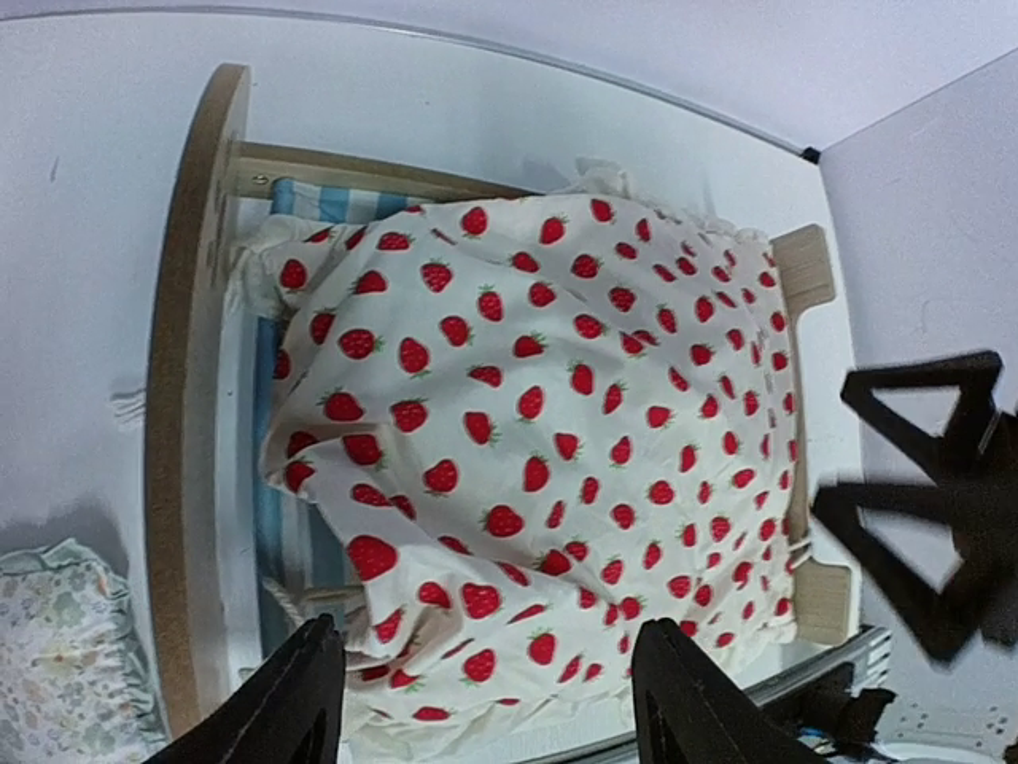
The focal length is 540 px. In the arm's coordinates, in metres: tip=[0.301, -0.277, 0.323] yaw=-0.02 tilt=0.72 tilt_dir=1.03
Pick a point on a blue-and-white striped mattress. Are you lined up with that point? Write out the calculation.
Blue-and-white striped mattress: at (296, 538)
Spot straight below the gripper: (382, 562)
Error right in the image: about -0.025 m
Error up in the image: about -0.010 m (measured parallel to the ground, though from here the point appears above the landing spot)
Image right, in the arm's axes = (cos(yaw), sin(yaw)) = (cos(-0.02), sin(-0.02)) = (1.000, -0.020)
Image up, in the arm's axes = (-sin(yaw), cos(yaw)) = (0.020, 1.000)
Move = error right * image right + error up * image up = -0.025 * (1.000, -0.020) + (-0.010) * (0.020, 1.000) = (-0.025, -0.009) m
New position = tip + move = (0.301, -0.277) + (-0.025, -0.009) = (0.276, -0.286) m
Length of the move = sqrt((-0.025)^2 + (-0.009)^2) = 0.027 m
Lined up (within 0.02 m)? 0.027 >= 0.02, so no
